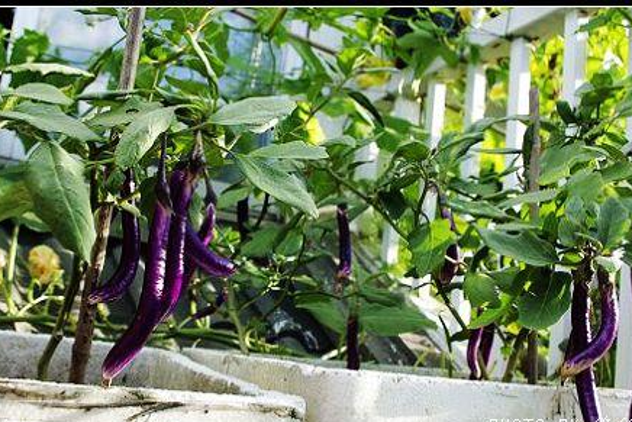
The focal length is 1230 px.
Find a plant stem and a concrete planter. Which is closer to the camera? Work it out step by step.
Plant stem: at (102, 216), depth ~ 144.5 cm
Concrete planter: at (441, 402), depth ~ 160.6 cm
Compare the depths: 144.5 < 160.6
Closer to the camera: plant stem
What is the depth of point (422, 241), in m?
1.703
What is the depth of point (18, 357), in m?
1.752
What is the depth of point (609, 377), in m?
2.107
